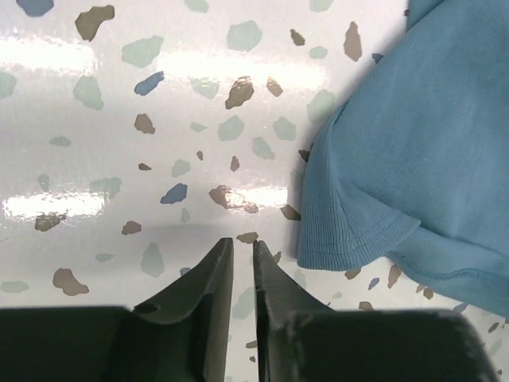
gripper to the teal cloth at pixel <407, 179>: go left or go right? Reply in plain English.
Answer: Right, as far as I can tell.
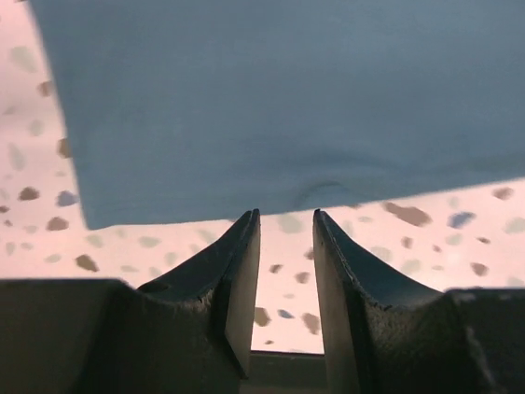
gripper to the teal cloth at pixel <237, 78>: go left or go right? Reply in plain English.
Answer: Left, as far as I can tell.
